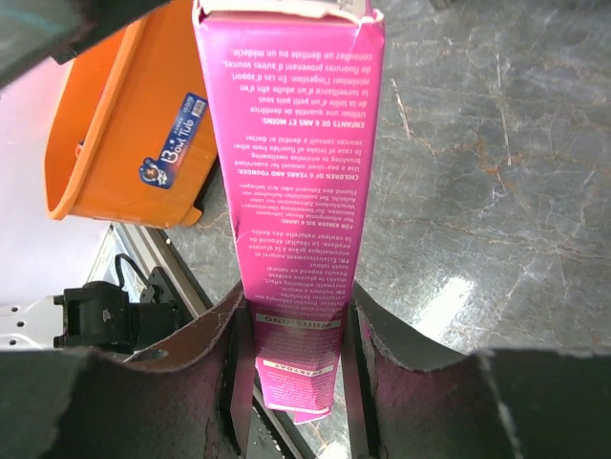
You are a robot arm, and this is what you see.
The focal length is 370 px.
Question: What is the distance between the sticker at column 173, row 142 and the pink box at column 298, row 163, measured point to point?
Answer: 39.6 centimetres.

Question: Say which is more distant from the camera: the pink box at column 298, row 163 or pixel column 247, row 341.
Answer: Pixel column 247, row 341.

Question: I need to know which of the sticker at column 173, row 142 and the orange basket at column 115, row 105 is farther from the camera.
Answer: The sticker.

